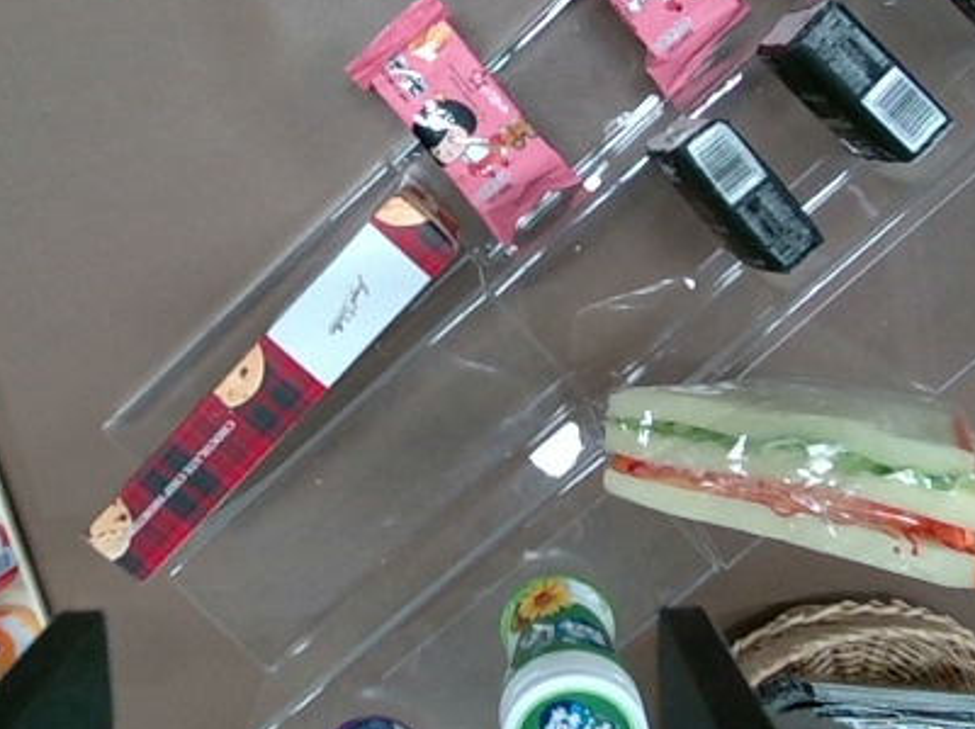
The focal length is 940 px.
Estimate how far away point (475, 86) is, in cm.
46.4
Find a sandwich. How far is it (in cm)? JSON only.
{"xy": [881, 477], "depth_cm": 31.6}
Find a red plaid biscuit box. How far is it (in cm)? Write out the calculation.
Location: (404, 246)
Edge pixels: (108, 557), (439, 210)
Apparent size = sqrt((439 - 108)^2 + (557 - 210)^2) = 480 px
Physical size ≈ 24.3 cm
Depth = focal length * physical size / apparent size = 940 * 24.3 / 480 = 47.6 cm
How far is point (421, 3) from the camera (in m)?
0.469
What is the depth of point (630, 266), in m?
0.540
